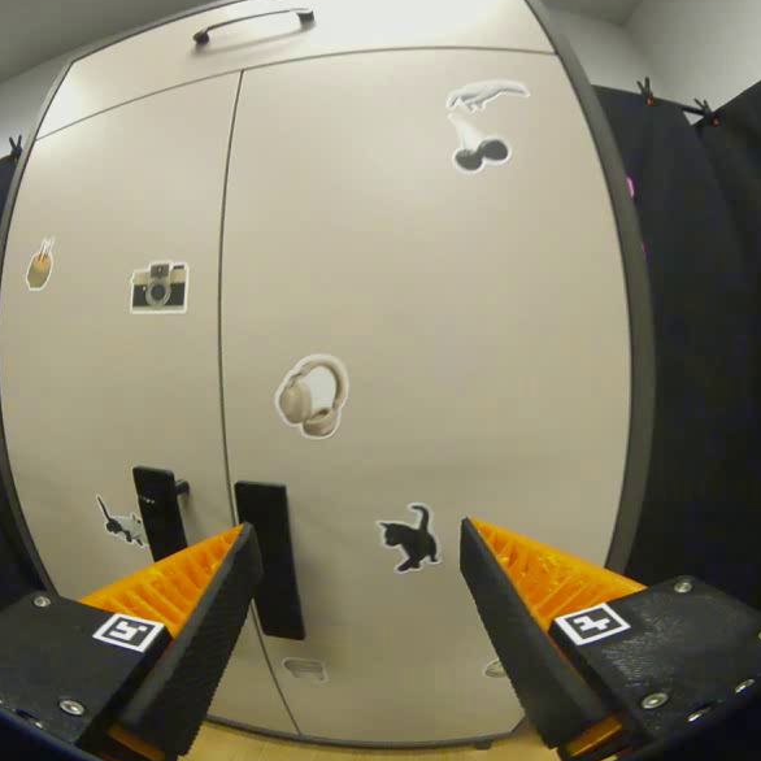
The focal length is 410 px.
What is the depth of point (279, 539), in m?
0.23
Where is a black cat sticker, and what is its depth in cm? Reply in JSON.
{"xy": [407, 536], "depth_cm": 23.8}
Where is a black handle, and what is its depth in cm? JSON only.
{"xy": [262, 498], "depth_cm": 23.4}
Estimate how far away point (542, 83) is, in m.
0.24
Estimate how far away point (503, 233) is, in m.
0.24
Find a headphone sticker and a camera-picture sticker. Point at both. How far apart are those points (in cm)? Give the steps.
Headphone sticker: at (314, 387), depth: about 25.5 cm
Camera-picture sticker: at (159, 283), depth: about 27.6 cm
Gap across the image: about 14.2 cm
Depth gap = 27.6 - 25.5 = 2.1 cm
Distance = sqrt(gap across the image^2 + depth gap^2) = sqrt(14.2^2 + 2.1^2) = 14.4 cm
